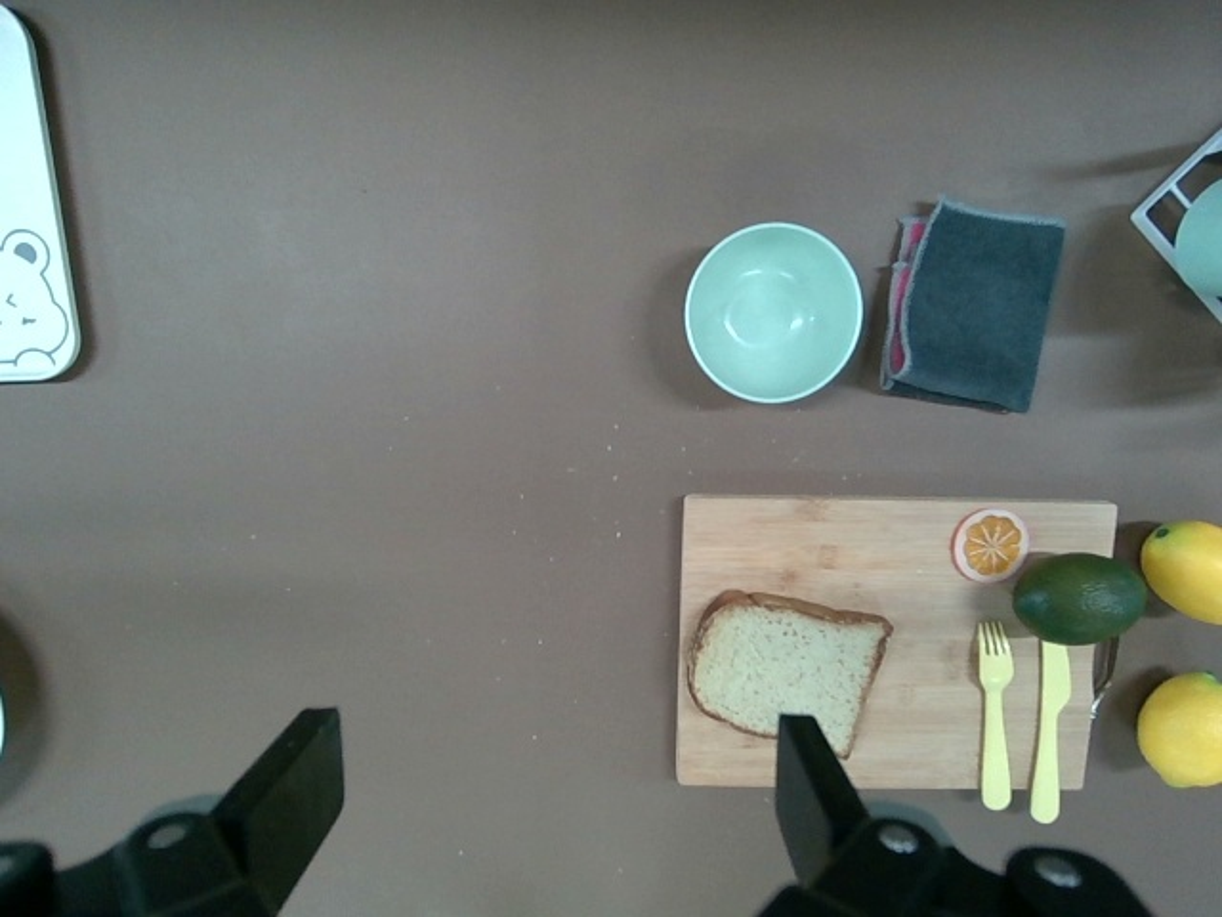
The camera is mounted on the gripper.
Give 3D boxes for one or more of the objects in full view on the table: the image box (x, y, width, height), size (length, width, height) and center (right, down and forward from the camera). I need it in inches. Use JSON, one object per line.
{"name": "folded dark teal cloth", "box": [882, 199, 183, 214], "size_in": [5.4, 4.5, 1.6], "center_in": [10.2, -4.3, 20.7]}
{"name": "mint green bowl", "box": [685, 224, 178, 179], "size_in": [4.6, 4.5, 1.9], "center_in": [4.4, -4.0, 20.7]}

